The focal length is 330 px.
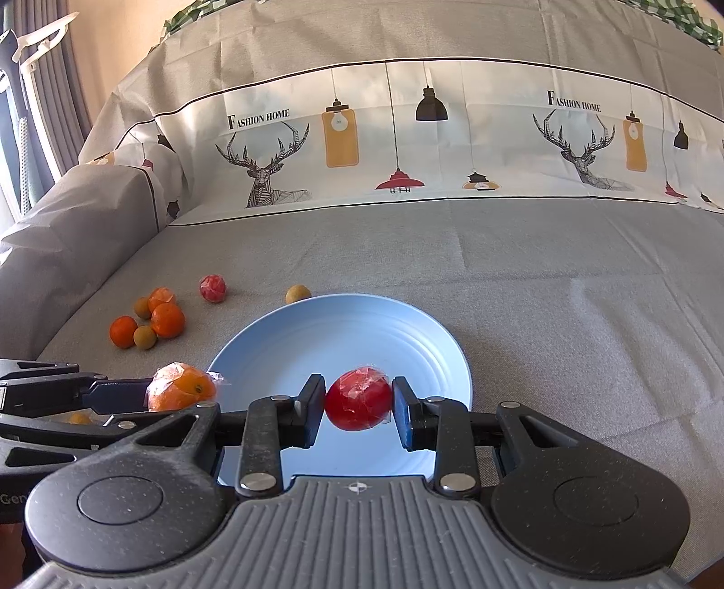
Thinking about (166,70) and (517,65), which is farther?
(166,70)

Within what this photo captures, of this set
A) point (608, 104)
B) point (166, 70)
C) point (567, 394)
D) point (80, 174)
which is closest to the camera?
point (567, 394)

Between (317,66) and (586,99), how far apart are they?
0.515 m

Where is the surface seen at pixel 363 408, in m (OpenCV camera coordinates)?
(0.002, 0.040, 0.126)

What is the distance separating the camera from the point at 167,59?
19.64 inches

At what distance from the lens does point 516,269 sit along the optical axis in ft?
1.108

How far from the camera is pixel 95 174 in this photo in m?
0.415

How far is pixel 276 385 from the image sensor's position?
26.2 centimetres

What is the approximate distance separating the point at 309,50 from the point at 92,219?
464mm

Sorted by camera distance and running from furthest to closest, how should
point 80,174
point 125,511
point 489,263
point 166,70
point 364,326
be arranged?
point 166,70 > point 80,174 > point 489,263 > point 364,326 > point 125,511

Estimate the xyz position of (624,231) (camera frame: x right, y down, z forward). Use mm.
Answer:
(382, -103, 367)

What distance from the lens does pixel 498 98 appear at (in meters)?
0.491

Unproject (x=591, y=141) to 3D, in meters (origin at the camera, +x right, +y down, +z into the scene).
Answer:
(0.453, -0.315, 0.486)

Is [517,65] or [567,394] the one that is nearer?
[567,394]

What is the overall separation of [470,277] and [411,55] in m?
0.432

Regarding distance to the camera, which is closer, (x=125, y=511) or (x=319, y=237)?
(x=125, y=511)

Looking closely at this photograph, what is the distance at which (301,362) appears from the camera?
0.278 meters

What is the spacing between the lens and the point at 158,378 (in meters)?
0.153

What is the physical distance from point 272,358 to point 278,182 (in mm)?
413

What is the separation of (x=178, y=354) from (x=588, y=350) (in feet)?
1.260

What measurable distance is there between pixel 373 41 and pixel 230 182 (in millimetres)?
383

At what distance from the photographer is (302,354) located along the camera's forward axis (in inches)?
11.16

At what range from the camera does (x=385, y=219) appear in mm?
459
